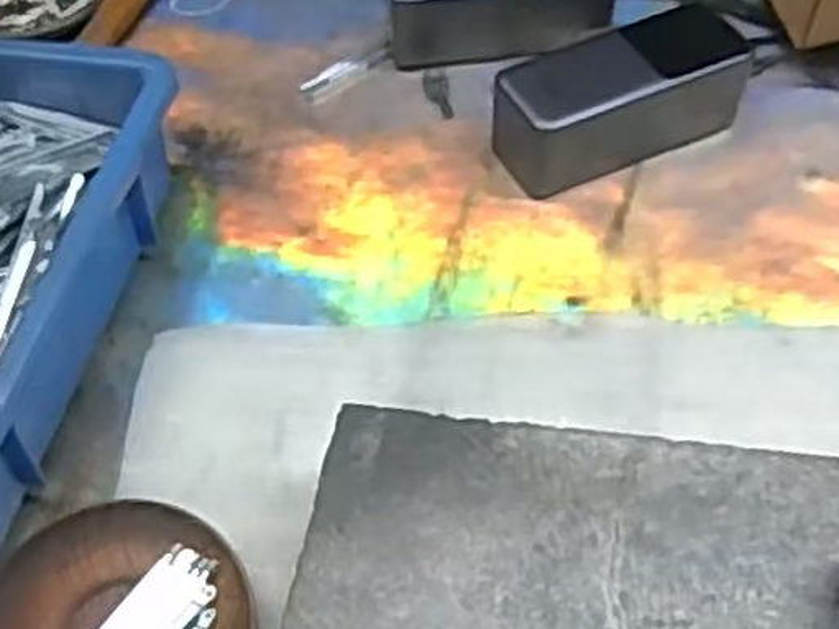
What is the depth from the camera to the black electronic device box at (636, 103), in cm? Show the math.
Edge pixels: (491, 146), (750, 46)
Physical size across the view ~ 14.7 cm
Apparent size = sqrt((750 - 491)**2 + (146 - 46)**2) = 278 px
Focal length ~ 1060 px
Depth = focal length * physical size / apparent size = 1060 * 14.7 / 278 = 56.1 cm
